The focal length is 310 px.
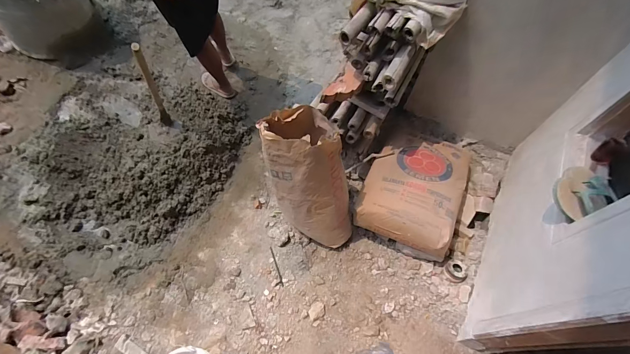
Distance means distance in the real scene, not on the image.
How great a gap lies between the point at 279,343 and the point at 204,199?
2.489ft

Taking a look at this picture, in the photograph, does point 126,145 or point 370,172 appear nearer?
point 370,172

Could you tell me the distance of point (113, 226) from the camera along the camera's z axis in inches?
60.05

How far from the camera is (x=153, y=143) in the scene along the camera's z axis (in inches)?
62.93

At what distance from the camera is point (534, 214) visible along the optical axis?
107.1 centimetres

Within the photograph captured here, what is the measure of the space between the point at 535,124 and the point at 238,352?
1524mm

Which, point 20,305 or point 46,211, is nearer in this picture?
point 20,305

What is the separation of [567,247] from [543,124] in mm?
673

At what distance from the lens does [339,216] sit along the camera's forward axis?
1244mm

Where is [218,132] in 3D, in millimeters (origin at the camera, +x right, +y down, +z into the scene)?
(-492, -226, 1608)

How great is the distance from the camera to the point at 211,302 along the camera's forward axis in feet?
4.22

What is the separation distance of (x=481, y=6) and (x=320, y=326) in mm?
1444

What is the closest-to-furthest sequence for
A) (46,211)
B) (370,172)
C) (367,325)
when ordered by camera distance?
(367,325)
(370,172)
(46,211)

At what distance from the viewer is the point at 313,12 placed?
7.815 ft

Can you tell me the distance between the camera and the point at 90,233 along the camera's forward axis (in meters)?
1.50

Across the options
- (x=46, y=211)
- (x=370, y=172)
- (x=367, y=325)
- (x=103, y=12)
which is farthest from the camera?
(x=103, y=12)

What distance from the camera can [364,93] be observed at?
4.475 feet

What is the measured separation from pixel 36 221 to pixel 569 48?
7.758 ft

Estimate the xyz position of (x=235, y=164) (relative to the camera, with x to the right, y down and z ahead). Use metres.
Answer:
(-0.416, -0.063, 1.643)

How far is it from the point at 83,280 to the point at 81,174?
22.17 inches

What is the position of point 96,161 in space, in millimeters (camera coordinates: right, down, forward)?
(-1177, -85, 1691)

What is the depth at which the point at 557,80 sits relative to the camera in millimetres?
1220
